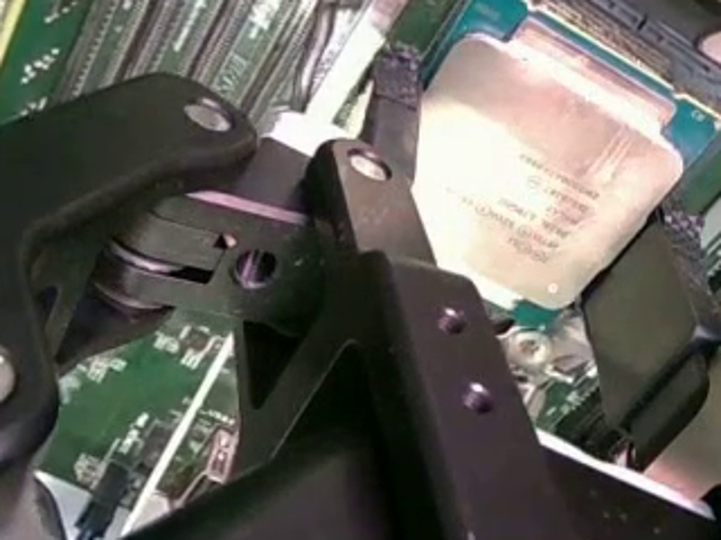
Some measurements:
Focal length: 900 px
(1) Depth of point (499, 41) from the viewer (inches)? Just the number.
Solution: 5.2
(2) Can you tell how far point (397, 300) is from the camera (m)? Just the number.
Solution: 0.083
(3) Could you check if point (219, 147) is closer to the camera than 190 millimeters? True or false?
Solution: true
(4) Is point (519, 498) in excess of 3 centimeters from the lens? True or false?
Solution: true
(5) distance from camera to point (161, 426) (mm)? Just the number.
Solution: 214
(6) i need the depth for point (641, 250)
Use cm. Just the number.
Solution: 14.2
